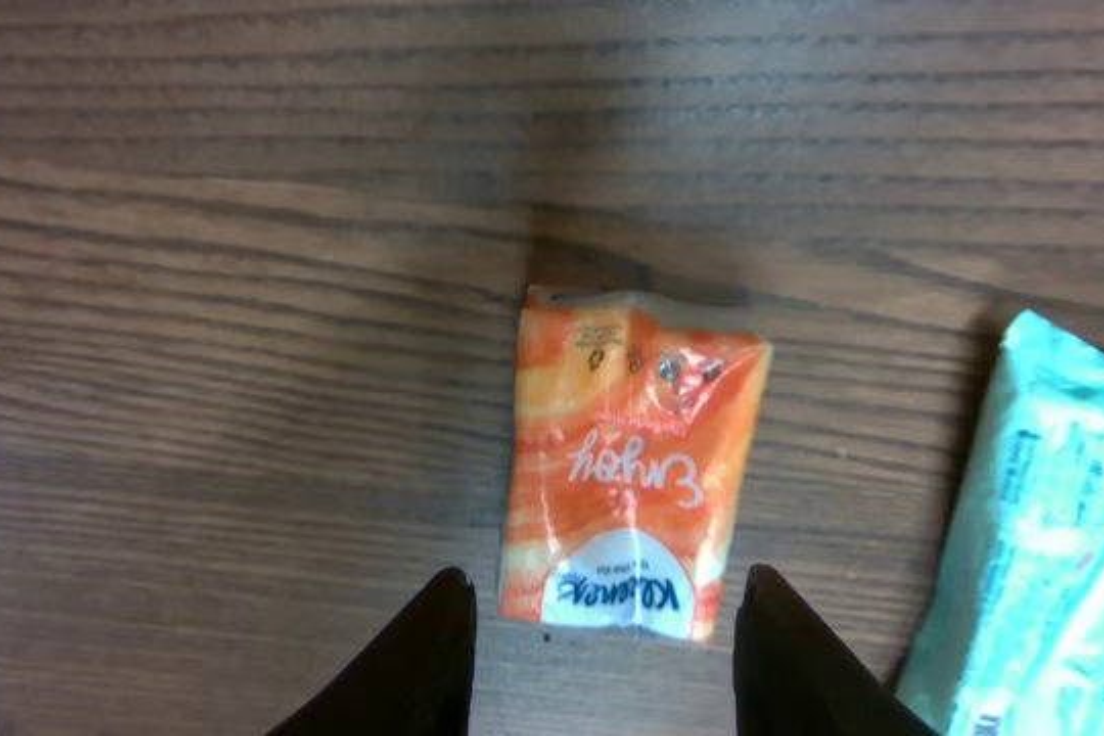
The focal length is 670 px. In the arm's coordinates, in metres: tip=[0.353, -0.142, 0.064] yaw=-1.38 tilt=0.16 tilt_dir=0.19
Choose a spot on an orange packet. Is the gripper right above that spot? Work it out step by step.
Orange packet: at (642, 379)
Spot straight below the gripper: (592, 472)
Offset right in the picture: about 0.010 m
Offset up in the picture: about 0.020 m
Picture right, in the arm's axes = (cos(yaw), sin(yaw)) = (cos(-1.38), sin(-1.38)) = (0.190, -0.982)
Picture up, in the arm's axes = (-sin(yaw), cos(yaw)) = (0.982, 0.190)
Move = offset right * picture right + offset up * picture up = 0.010 * (0.190, -0.982) + 0.020 * (0.982, 0.190) = (0.022, -0.006) m
New position = tip + move = (0.353, -0.142) + (0.022, -0.006) = (0.375, -0.148) m
Distance to move = sqrt(0.022^2 + (-0.006)^2) = 0.023 m
Lined up (within 0.02 m)? 0.023 >= 0.02, so no
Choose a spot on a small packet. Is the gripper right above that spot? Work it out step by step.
Small packet: at (1082, 636)
Spot straight below the gripper: (592, 472)
Offset right in the picture: about 0.115 m
Offset up in the picture: about -0.043 m
Picture right, in the arm's axes = (cos(yaw), sin(yaw)) = (cos(-1.38), sin(-1.38)) = (0.190, -0.982)
Picture up, in the arm's axes = (-sin(yaw), cos(yaw)) = (0.982, 0.190)
Move = offset right * picture right + offset up * picture up = 0.115 * (0.190, -0.982) + (-0.043) * (0.982, 0.190) = (-0.020, -0.121) m
New position = tip + move = (0.353, -0.142) + (-0.020, -0.121) = (0.333, -0.263) m
Distance to move = sqrt((-0.020)^2 + (-0.121)^2) = 0.123 m
Lined up (within 0.02 m)? 0.123 >= 0.02, so no
